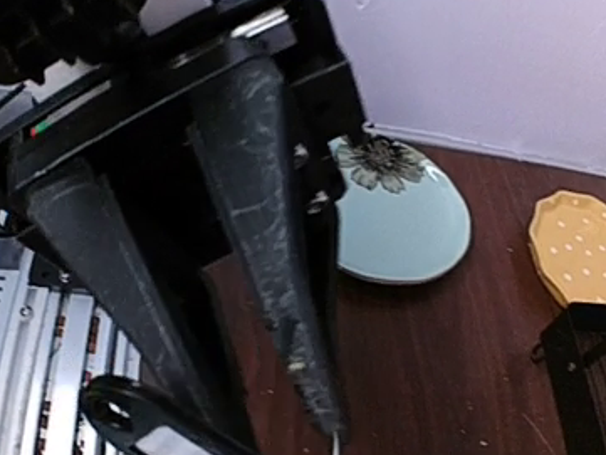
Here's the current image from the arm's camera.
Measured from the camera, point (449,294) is 539 mm away.
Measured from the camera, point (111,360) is 429 mm away.
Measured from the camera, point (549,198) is 630 mm away.
